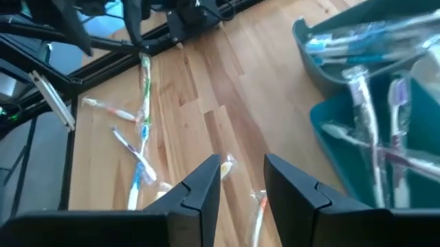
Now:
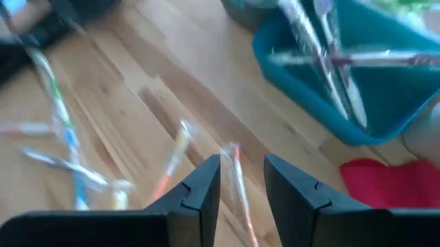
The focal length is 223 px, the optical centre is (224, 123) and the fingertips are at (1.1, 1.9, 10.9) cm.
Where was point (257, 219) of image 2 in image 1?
out of view
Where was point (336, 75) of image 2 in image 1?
[386, 171]
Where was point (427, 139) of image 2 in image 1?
out of view
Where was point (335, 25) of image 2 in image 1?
[404, 120]
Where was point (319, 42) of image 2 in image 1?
[377, 133]
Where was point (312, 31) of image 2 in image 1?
[374, 120]
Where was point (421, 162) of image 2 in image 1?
out of view
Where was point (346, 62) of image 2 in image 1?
[403, 162]
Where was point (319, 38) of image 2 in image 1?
[379, 128]
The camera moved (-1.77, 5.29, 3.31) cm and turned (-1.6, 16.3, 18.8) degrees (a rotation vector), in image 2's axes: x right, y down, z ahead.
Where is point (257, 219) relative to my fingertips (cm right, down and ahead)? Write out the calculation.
In image 1: out of view, so can't triangulate
Estimated depth ~ 26.3 cm
Right of the camera = (x - centre x) * depth / focal length = (257 - 224) * 26.3 / 223 = 3.9 cm
Down from the camera = (y - centre y) * depth / focal length = (219 - 123) * 26.3 / 223 = 11.3 cm
Offset = (right, down, depth) - fingertips = (3.9, 11.3, 26.3) - (1.1, 1.9, 10.9) = (2.8, 9.4, 15.4) cm
Would closing now pinch that exact spot? no
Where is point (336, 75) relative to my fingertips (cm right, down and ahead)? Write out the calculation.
In image 1: (386, 171)
Lens distortion: small
Without the rotation = (386, 171) rotated by (1.6, -16.3, -18.8) degrees = (309, 121)
Parallax in y = 121 - 75 = 46 px
Pixels from centre = 121 - 123 = -2 px
Depth = (focal length * move down - pixels from centre * move ahead) / parallax = (223 * 5.29 - (-2) * 3.31) / 46 = (1179.67 - (-6.62)) / 46 = 1186.29 / 46 = 25.8 cm
Right of the camera = (x - centre x) * depth / focal length = (336 - 224) * 25.8 / 223 = 13.0 cm
Down from the camera = (y - centre y) * depth / focal length = (75 - 123) * 25.8 / 223 = -5.6 cm
Offset = (right, down, depth) - fingertips = (13.0, -5.6, 25.8) - (1.1, 1.9, 10.9) = (11.9, -7.5, 14.9) cm
Would closing now pinch that exact spot? no
